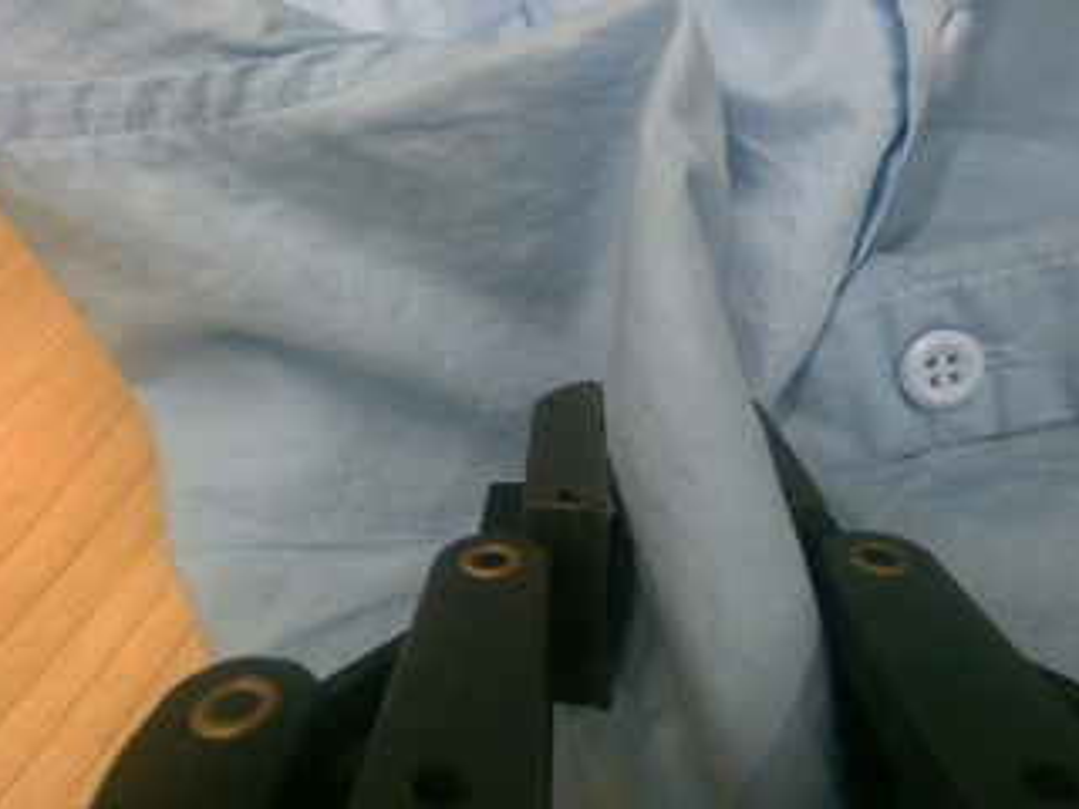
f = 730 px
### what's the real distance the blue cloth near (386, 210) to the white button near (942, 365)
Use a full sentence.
The straight-line distance between the blue cloth near (386, 210) and the white button near (942, 365) is 8.7 cm.

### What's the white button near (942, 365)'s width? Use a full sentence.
The span of the white button near (942, 365) from edge to edge is 1.2 cm.

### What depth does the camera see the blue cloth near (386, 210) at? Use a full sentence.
The camera sees the blue cloth near (386, 210) at a depth of 11.6 cm.

